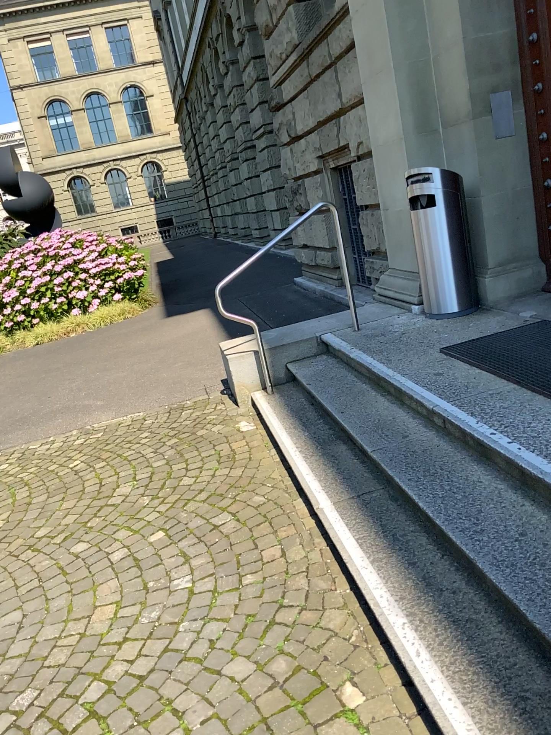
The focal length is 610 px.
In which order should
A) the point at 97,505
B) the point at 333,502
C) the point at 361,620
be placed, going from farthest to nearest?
the point at 97,505 → the point at 333,502 → the point at 361,620

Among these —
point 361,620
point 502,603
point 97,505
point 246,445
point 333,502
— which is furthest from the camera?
point 246,445

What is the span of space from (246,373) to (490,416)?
7.91 ft

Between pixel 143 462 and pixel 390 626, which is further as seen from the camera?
pixel 143 462

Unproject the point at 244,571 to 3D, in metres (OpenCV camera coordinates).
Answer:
(-0.13, 0.91, 2.62)

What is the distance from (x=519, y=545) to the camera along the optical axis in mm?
1962

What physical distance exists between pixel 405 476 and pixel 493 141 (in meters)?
2.68

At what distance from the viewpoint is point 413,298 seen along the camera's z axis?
4.86 metres

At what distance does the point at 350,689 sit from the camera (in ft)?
6.17

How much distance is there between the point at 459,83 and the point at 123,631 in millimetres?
3932

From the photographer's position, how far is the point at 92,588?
2727mm

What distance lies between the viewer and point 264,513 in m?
3.06

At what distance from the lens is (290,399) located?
4.24 metres

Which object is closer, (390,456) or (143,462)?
(390,456)

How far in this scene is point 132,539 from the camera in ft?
10.1

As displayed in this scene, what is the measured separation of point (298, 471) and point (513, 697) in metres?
1.78

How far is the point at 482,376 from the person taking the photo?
10.0ft

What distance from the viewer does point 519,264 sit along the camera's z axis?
14.2ft

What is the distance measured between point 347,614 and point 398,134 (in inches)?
143

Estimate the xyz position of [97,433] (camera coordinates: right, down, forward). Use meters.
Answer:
(-1.38, 0.58, 4.78)

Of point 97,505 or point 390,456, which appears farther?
point 97,505

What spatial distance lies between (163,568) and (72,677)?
2.12 feet

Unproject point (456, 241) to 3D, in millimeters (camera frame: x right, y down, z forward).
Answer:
(1335, -866, 4469)
